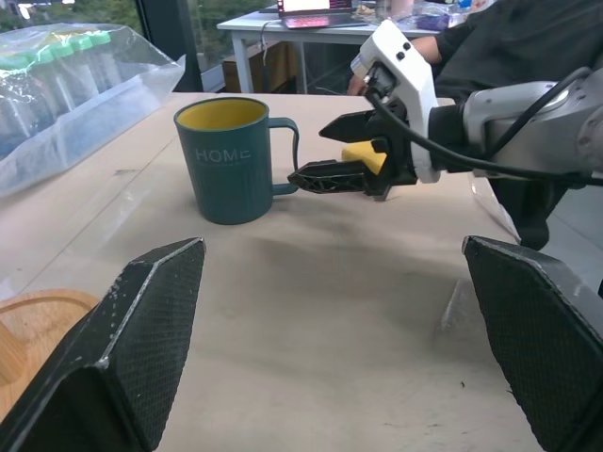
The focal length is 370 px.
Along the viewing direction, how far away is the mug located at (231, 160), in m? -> ~0.300 m.
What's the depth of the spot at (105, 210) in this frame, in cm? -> ~37.8 cm.
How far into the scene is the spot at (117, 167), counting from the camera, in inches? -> ~17.8 in.
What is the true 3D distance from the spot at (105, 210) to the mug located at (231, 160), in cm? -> ~16.6 cm.
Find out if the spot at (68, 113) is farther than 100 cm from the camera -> Nope.
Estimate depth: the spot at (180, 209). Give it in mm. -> ~370 mm.
